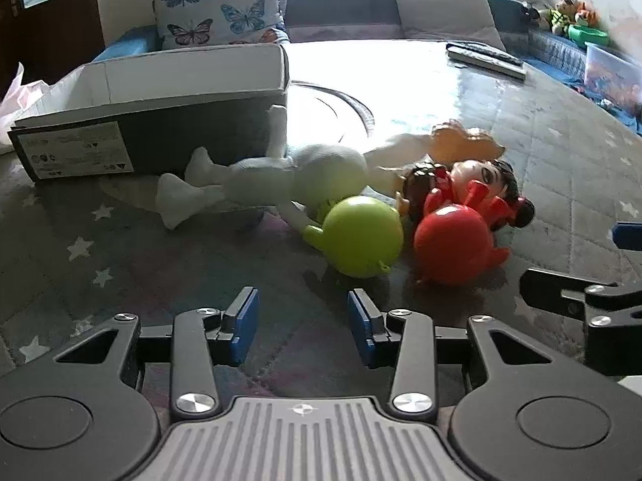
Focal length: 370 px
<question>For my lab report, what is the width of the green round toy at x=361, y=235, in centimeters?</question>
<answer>5</answer>
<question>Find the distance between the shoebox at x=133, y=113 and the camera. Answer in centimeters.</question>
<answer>28</answer>
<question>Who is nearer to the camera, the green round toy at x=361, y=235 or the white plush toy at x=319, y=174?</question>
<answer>green round toy</answer>
